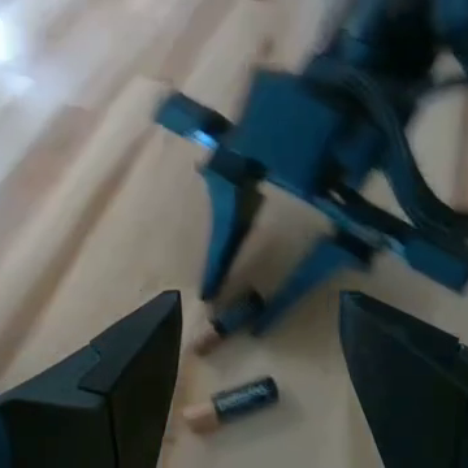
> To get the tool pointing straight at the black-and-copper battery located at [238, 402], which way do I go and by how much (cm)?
0.5 centimetres to the left and 10.3 centimetres down.
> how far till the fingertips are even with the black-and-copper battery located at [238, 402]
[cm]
8.4 centimetres.
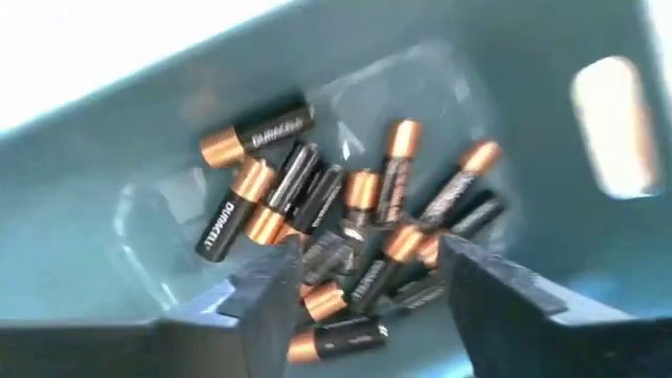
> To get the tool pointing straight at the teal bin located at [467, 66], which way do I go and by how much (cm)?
4.8 centimetres to the right and 5.4 centimetres up.
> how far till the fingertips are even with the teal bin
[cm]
7.3 centimetres.
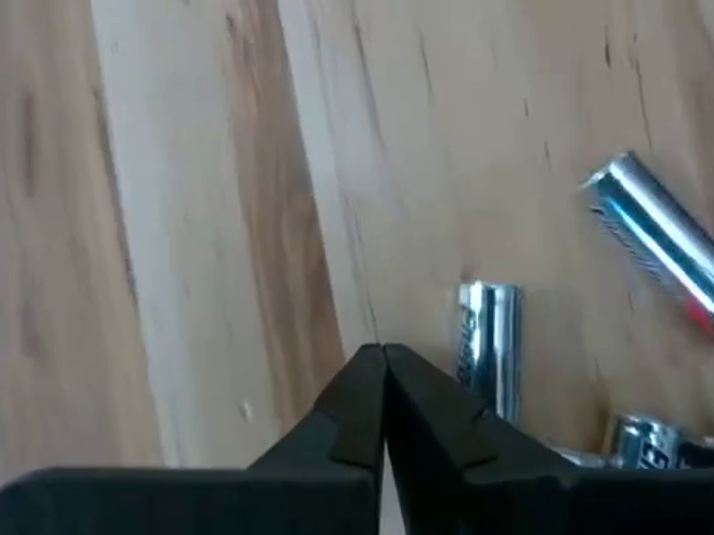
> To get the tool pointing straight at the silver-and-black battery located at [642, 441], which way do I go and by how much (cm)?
5.0 centimetres to the right and 0.9 centimetres down.
